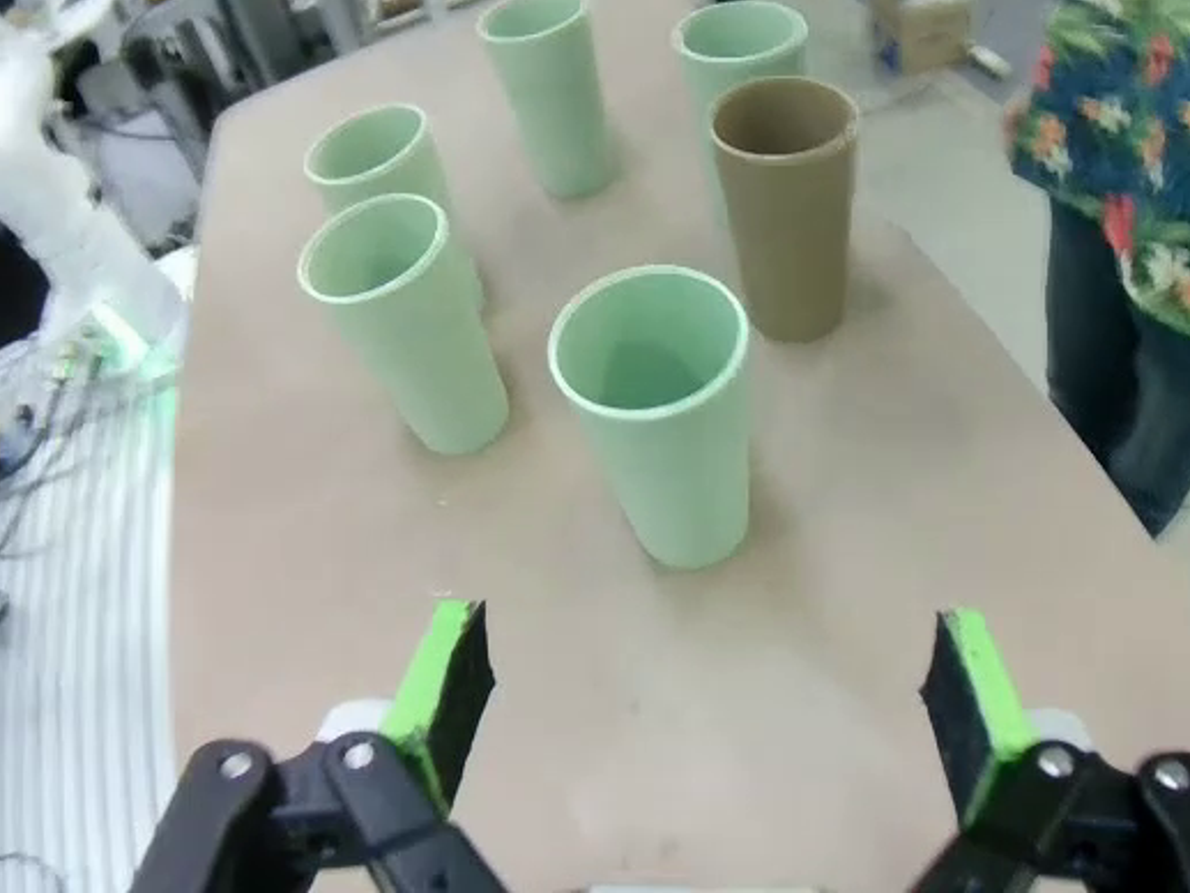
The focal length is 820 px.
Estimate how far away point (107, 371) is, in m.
0.855
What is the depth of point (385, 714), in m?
0.098
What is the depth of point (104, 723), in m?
0.586
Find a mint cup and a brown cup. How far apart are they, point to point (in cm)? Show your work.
Mint cup: at (645, 350), depth ≈ 41.9 cm
Brown cup: at (788, 127), depth ≈ 49.5 cm
Offset in the image plane ≈ 16.7 cm
Depth offset = 49.5 - 41.9 = 7.6 cm
Distance = √(offset in the image plane² + depth offset²) = √(16.7² + 7.6²) = 18.3 cm
